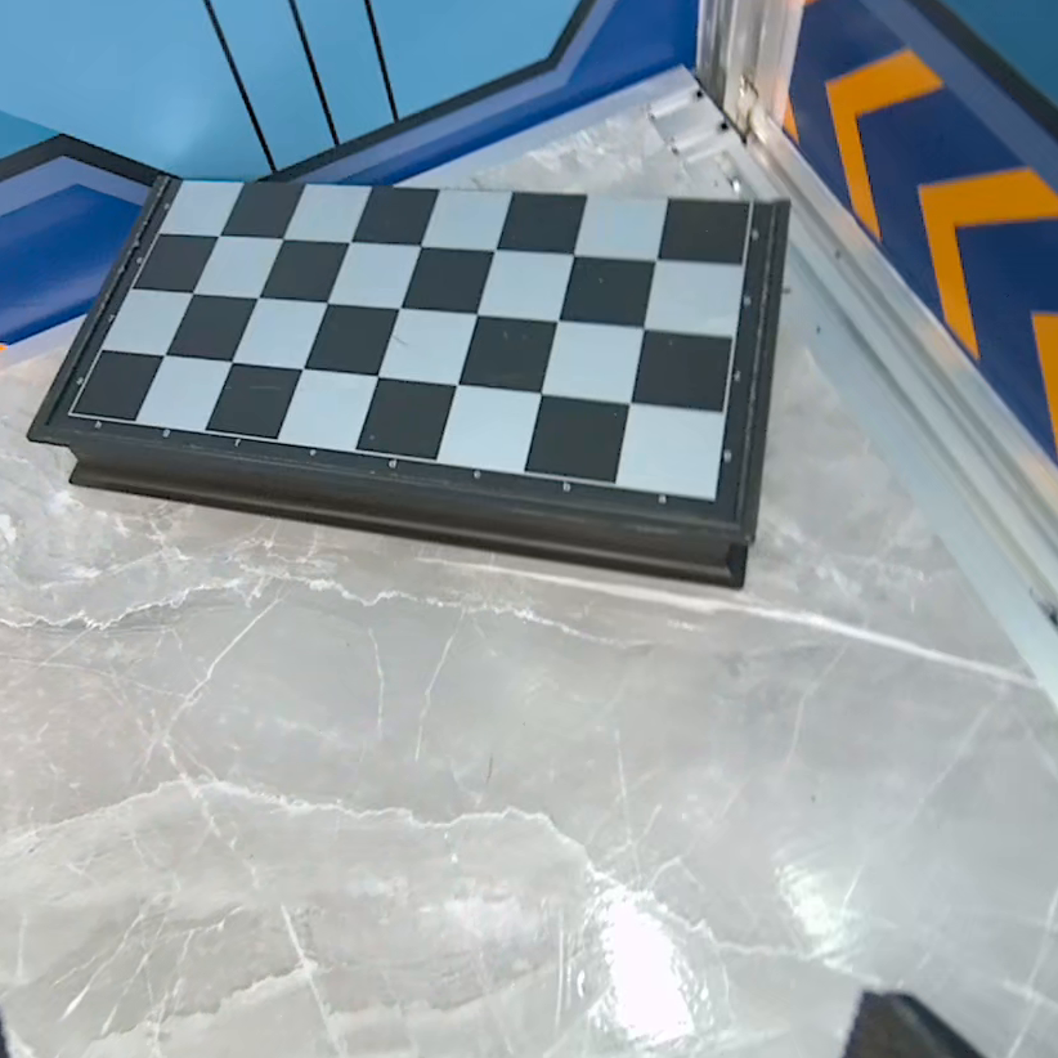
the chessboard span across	158 mm.
